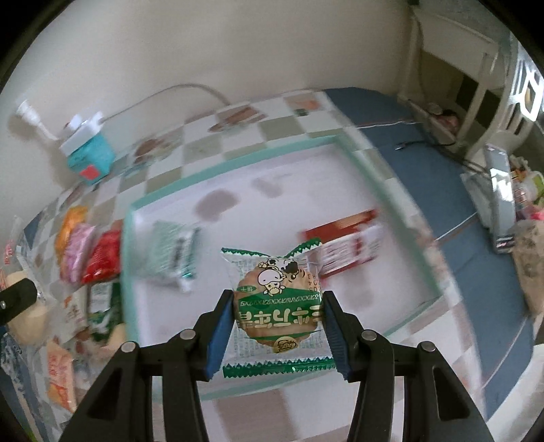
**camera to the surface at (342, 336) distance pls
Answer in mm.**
74 millimeters

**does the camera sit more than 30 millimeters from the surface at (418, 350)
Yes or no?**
yes

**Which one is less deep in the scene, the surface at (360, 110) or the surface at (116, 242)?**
the surface at (116, 242)

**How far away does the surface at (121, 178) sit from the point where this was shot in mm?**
296 millimeters

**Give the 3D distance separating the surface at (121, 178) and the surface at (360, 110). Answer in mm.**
473 millimeters

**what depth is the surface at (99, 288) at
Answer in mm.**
178 millimeters

